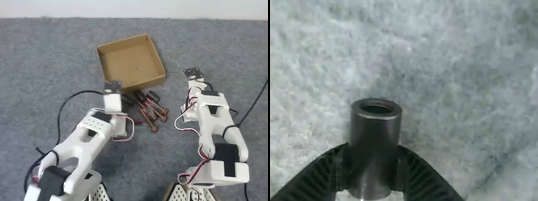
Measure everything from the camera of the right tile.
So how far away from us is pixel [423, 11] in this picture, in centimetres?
approximately 10.7 centimetres
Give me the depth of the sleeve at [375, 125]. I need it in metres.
approximately 0.099 metres
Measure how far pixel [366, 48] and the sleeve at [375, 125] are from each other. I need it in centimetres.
approximately 3.0 centimetres
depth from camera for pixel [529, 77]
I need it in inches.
approximately 4.6 inches
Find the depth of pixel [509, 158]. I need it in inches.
approximately 5.0 inches
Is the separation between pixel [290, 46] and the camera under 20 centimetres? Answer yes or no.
yes
